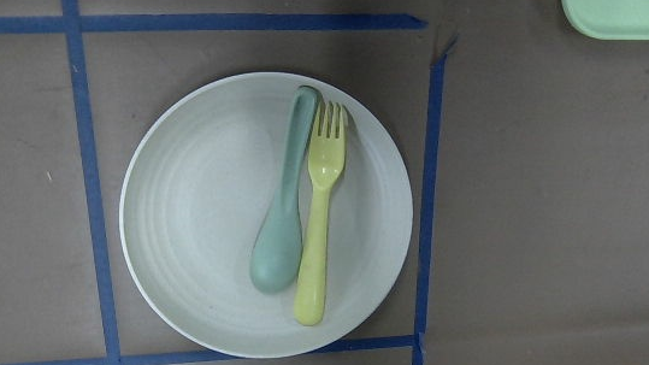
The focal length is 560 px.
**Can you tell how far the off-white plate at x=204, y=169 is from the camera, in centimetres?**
39.0

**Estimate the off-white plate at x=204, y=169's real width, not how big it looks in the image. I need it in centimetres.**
20.6

